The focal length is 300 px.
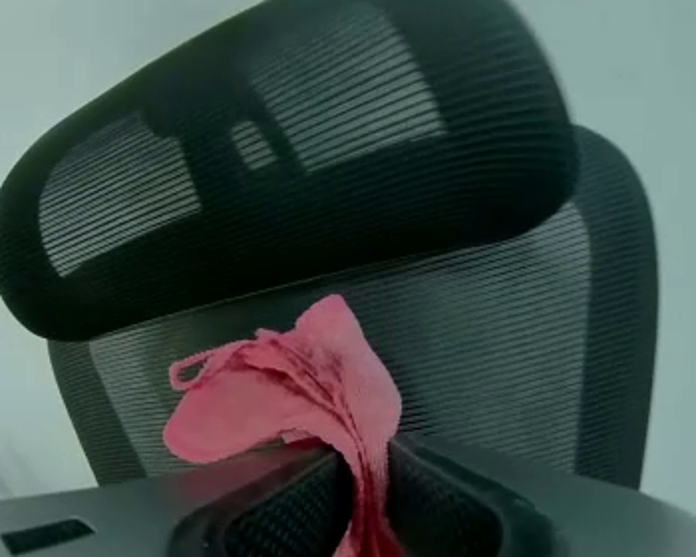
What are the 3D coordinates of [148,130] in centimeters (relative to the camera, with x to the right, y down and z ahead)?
(-12.4, -9.1, 16.0)

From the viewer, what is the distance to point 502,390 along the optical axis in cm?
16.7

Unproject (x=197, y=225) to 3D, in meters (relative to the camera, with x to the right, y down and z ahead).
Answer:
(-0.088, -0.031, 0.167)

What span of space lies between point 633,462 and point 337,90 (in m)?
0.304

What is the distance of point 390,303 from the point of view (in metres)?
0.180

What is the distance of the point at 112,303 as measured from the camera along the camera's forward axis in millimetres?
187

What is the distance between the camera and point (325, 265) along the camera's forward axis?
0.559ft

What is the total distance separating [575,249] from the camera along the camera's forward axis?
0.510 feet

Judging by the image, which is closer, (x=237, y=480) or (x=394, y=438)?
(x=237, y=480)

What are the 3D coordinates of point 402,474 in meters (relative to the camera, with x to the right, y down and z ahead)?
(0.017, 0.066, 0.088)

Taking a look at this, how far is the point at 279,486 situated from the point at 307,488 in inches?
0.50

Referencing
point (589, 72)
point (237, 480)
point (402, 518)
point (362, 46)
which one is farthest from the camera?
point (589, 72)

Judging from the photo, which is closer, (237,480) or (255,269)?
(237,480)

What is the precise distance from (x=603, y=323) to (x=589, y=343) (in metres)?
0.016

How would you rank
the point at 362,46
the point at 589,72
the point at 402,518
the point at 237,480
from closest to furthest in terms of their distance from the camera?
the point at 237,480 < the point at 402,518 < the point at 362,46 < the point at 589,72

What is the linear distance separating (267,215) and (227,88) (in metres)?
0.075

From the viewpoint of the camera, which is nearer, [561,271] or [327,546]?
[327,546]

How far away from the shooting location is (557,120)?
8.2 cm

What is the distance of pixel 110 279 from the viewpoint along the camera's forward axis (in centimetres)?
17.9

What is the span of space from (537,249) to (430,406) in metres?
0.119

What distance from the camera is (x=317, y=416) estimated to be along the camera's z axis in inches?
3.85

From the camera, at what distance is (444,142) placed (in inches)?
4.43

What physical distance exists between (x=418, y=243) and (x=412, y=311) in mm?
49
